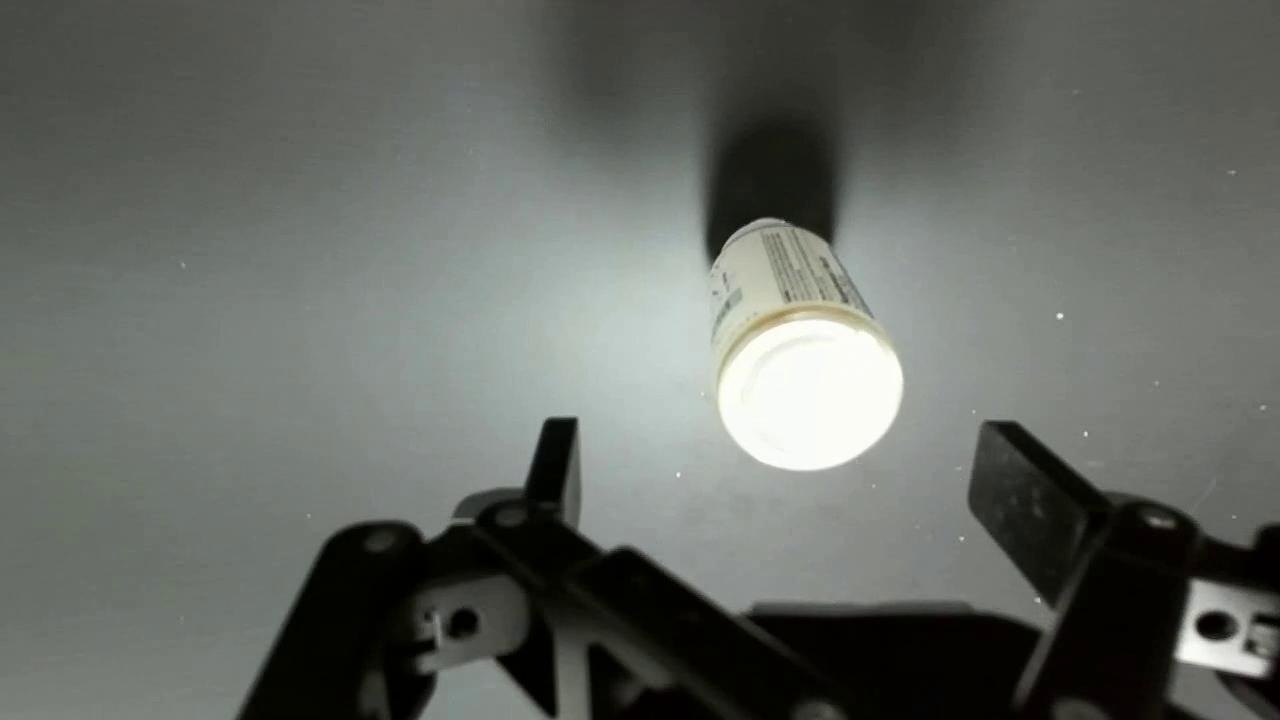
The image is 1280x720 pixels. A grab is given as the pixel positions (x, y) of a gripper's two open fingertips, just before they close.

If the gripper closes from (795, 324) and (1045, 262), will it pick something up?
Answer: No

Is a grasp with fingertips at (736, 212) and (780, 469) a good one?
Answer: Yes

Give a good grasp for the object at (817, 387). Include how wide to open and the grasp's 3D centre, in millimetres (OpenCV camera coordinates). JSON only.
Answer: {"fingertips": [[681, 382], [910, 306]], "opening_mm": 71, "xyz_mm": [45, -5, 221]}

